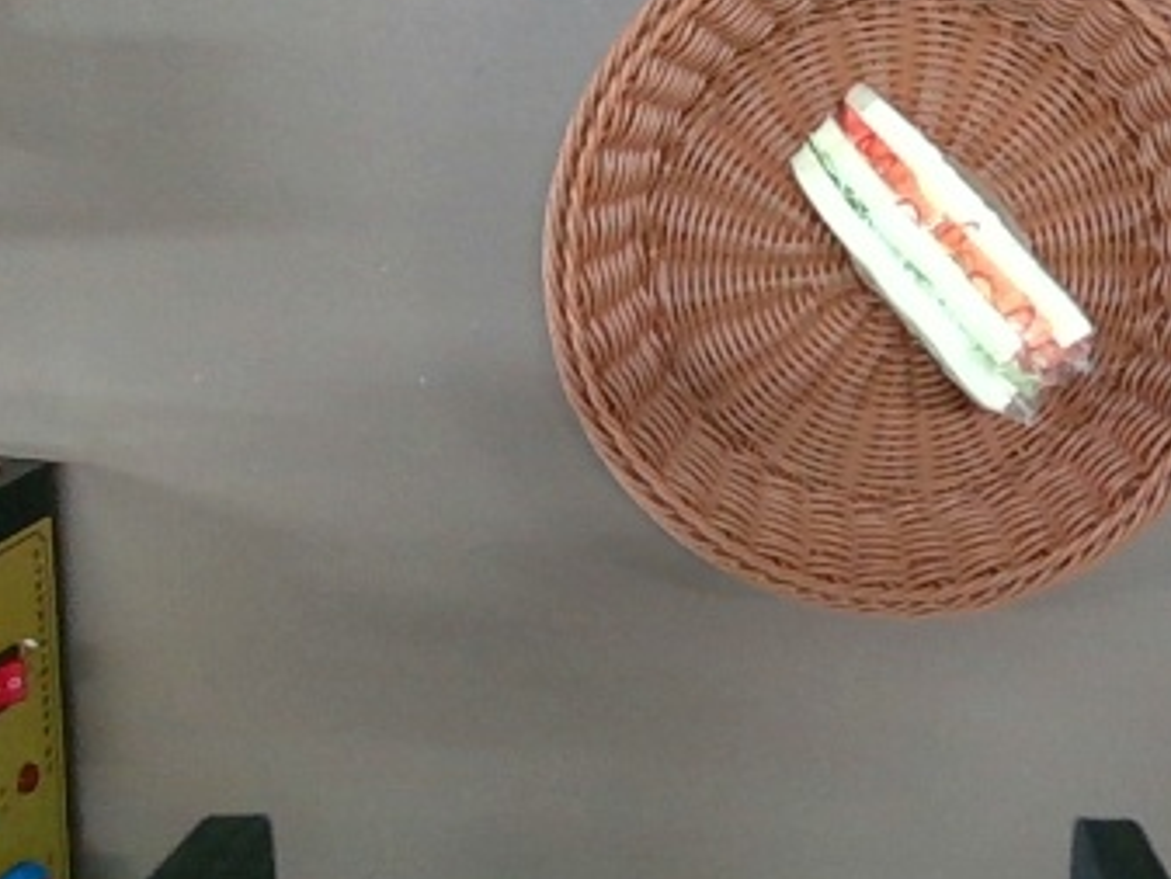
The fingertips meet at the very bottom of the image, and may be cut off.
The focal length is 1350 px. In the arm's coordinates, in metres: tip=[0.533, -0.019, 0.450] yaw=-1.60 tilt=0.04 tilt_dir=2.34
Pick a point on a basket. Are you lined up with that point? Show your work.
Basket: at (748, 387)
Going straight down, the gripper lands at: (780, 332)
Offset right in the picture ≈ -0.014 m
Offset up in the picture ≈ -0.024 m
Picture right, in the arm's axes = (cos(yaw), sin(yaw)) = (cos(-1.60), sin(-1.60)) = (-0.029, -1.000)
Picture up, in the arm's axes = (-sin(yaw), cos(yaw)) = (1.000, -0.029)
Move = offset right * picture right + offset up * picture up = -0.014 * (-0.029, -1.000) + (-0.024) * (1.000, -0.029) = (-0.024, 0.015) m
Goal = tip + move = (0.533, -0.019) + (-0.024, 0.015) = (0.509, -0.004) m
Distance to move = sqrt((-0.024)^2 + 0.015^2) = 0.028 m
Lined up (within 0.02 m)? 0.028 >= 0.02, so no
